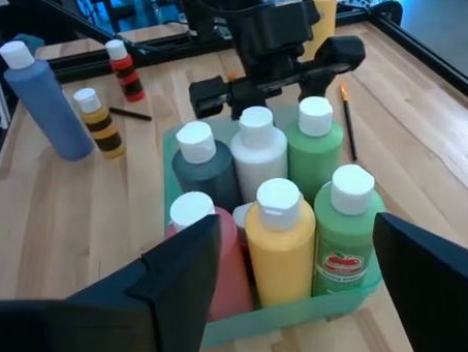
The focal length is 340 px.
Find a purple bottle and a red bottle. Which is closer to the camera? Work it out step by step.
Purple bottle: at (33, 83), depth: about 39.7 cm
Red bottle: at (123, 66), depth: about 53.4 cm
Comparison: 39.7 < 53.4
Closer: purple bottle
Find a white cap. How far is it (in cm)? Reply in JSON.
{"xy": [14, 52], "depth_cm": 38.2}
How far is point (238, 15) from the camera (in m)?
0.32
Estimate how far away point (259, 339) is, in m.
0.31
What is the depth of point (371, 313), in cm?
31.9
